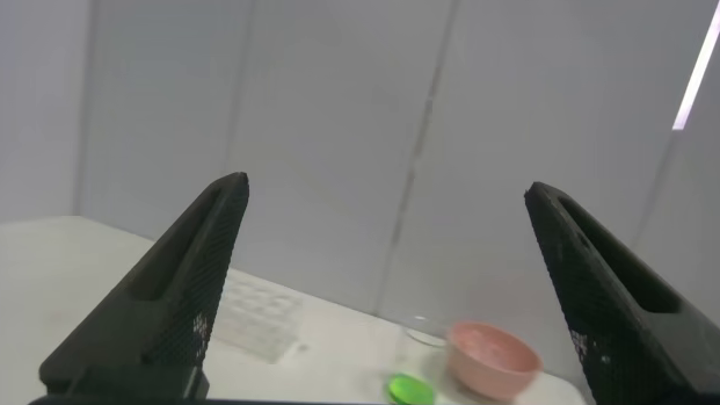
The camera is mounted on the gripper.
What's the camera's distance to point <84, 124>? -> Approximately 34.8 inches.
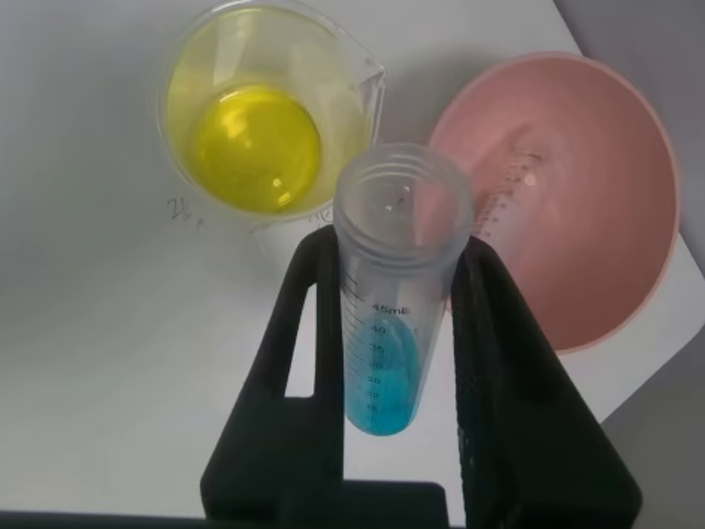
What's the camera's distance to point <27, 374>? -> Approximately 10.1 inches.
